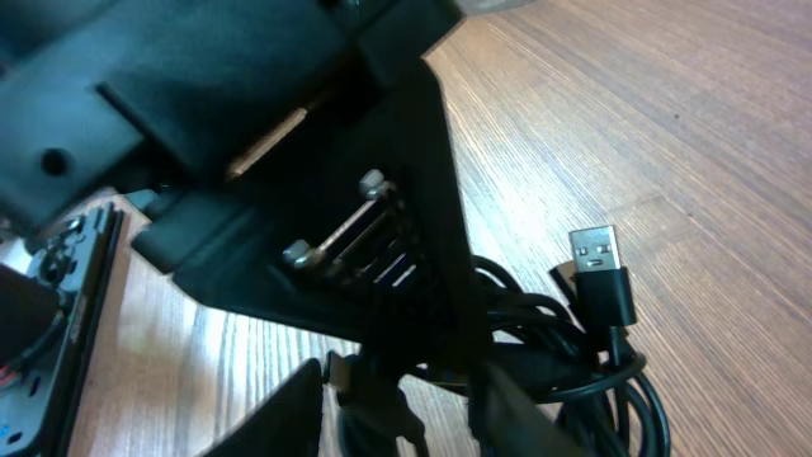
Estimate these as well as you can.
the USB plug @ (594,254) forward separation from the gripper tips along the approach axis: 30 mm
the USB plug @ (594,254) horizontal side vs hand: right
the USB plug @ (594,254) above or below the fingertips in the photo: above
